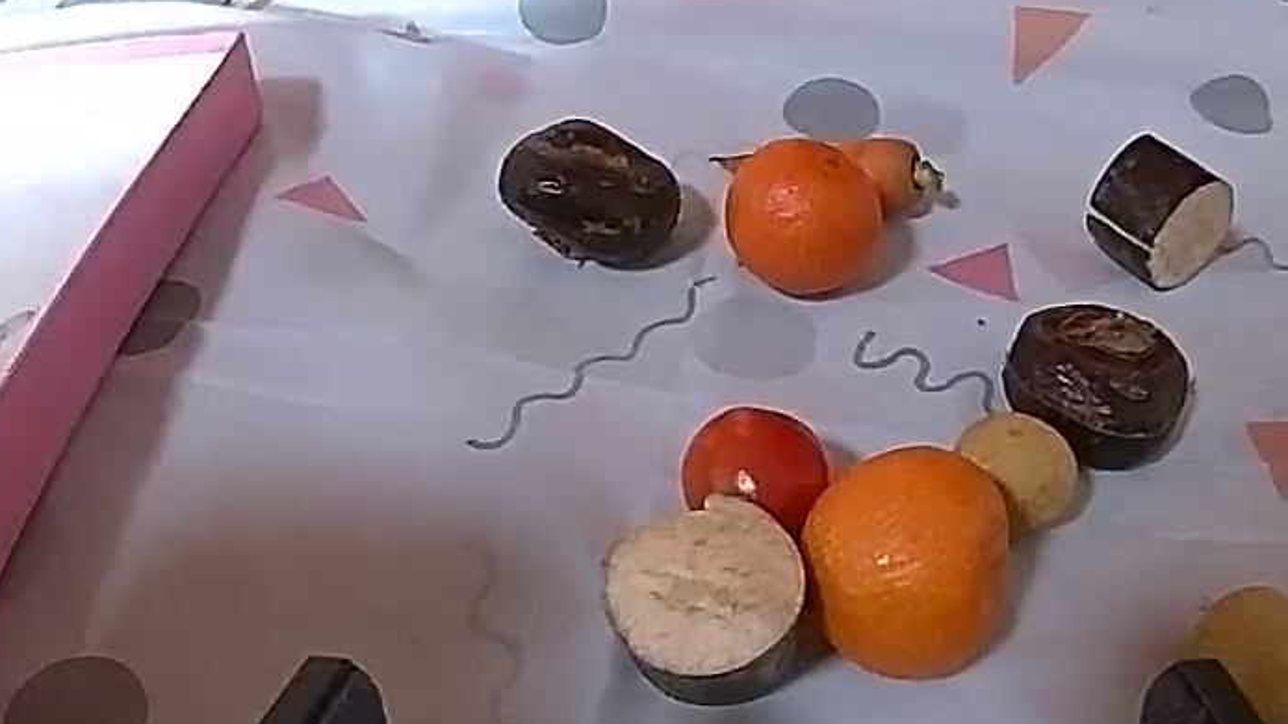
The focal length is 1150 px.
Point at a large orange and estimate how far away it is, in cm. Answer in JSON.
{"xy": [912, 533], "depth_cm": 18.7}
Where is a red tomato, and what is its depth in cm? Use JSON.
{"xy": [747, 450], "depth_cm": 21.7}
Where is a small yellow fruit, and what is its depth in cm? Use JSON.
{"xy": [1045, 459], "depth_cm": 22.2}
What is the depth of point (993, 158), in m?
0.34
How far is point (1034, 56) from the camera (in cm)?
36.4
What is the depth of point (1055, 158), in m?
0.34
